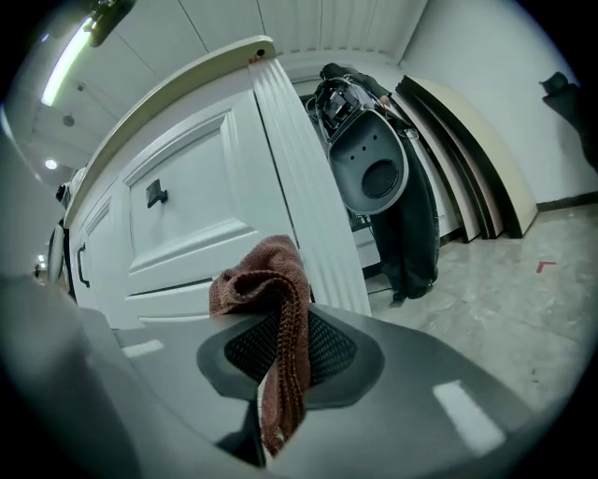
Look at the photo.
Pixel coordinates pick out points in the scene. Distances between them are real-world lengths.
[request] Based on this photo, what's the distance between pixel (265, 318) and pixel (285, 309)? Tell me briefly.
[reply] Close to 1.6 cm.
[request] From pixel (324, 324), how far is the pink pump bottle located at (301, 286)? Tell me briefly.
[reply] I don't see a pink pump bottle.
[request] Find any cloth. Give the pixel, then the depth in cm.
[reply] (272, 290), 8.8 cm
[request] depth of pixel (249, 220)
Tell me briefly.
[reply] The camera is 13.0 cm from pixel (249, 220).
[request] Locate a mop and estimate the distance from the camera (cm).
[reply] This photo doesn't show any mop.
